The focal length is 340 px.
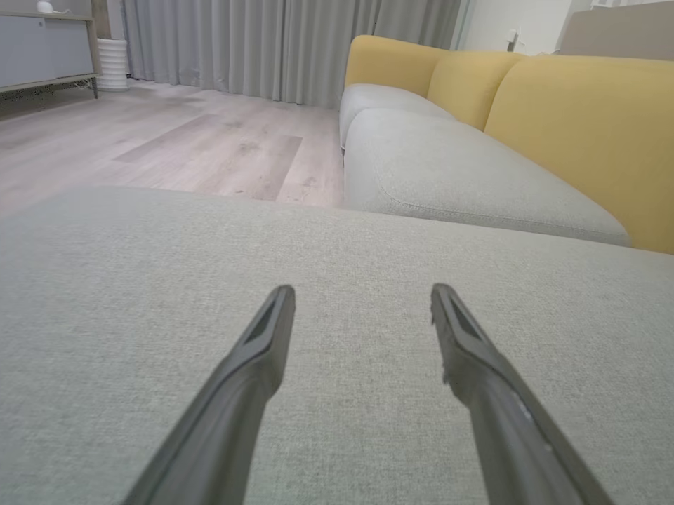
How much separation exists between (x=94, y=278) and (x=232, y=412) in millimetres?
257

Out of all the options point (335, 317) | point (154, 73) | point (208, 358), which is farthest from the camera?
point (154, 73)

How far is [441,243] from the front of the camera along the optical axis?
1.225 ft

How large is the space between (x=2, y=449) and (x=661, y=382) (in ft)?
1.312

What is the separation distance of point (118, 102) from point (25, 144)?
42.64 inches

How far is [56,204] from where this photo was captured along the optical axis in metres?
0.380

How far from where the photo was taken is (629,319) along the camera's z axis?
0.924 feet

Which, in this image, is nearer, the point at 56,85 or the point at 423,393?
the point at 423,393

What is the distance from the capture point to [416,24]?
316.7 cm

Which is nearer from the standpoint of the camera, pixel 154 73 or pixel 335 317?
pixel 335 317

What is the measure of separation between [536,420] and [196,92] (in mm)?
3789

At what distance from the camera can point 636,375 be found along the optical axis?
22.6cm

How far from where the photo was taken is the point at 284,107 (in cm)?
318.5

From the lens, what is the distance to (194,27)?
10.657 feet

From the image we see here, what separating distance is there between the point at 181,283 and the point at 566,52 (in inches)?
75.56

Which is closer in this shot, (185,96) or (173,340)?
(173,340)

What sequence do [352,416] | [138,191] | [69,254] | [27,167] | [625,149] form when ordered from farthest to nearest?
1. [27,167]
2. [625,149]
3. [138,191]
4. [69,254]
5. [352,416]

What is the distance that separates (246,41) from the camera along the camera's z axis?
129.51 inches

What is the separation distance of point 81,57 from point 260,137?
4.337ft

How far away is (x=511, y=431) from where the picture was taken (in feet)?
0.199

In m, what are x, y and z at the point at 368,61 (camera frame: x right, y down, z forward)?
(0.234, -1.419, 2.566)

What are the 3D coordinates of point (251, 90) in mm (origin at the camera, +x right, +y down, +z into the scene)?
(-839, -1609, 3495)

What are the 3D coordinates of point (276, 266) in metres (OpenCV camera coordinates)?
(-0.051, 0.012, 0.296)
